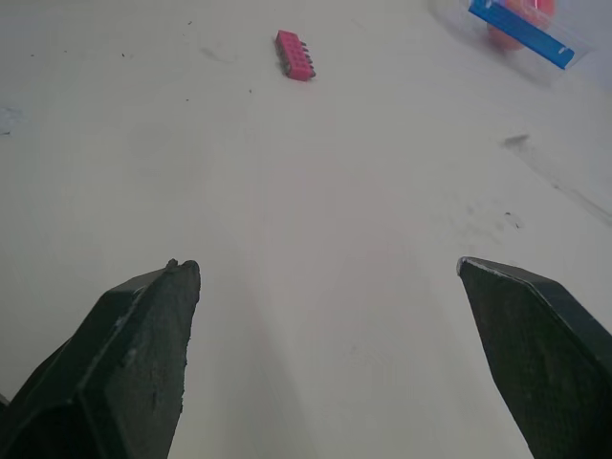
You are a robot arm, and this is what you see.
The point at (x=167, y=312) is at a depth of 7.5 centimeters.
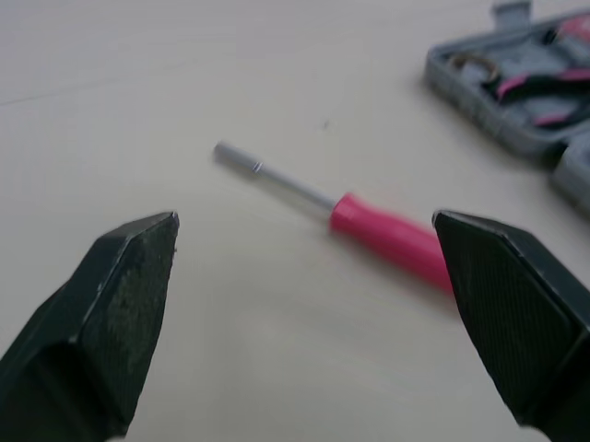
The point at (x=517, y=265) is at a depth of 6.5 centimeters.
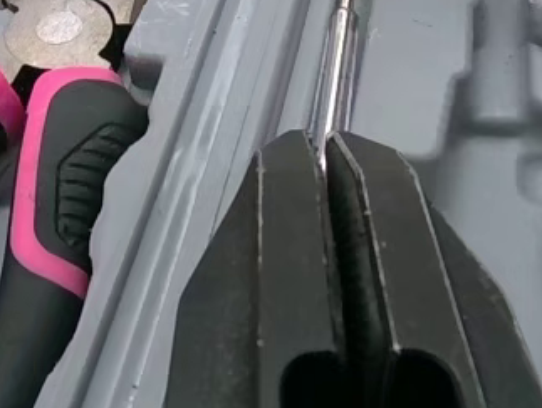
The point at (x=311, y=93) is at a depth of 12.2 centimeters.
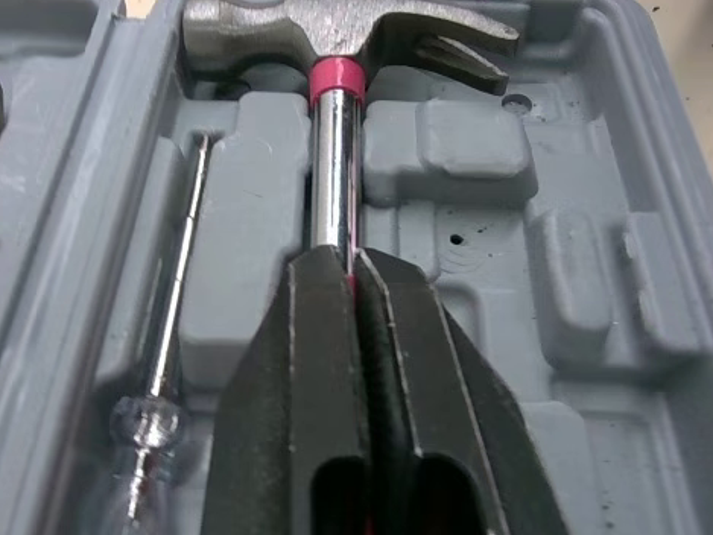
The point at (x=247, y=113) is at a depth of 13.2 centimeters.
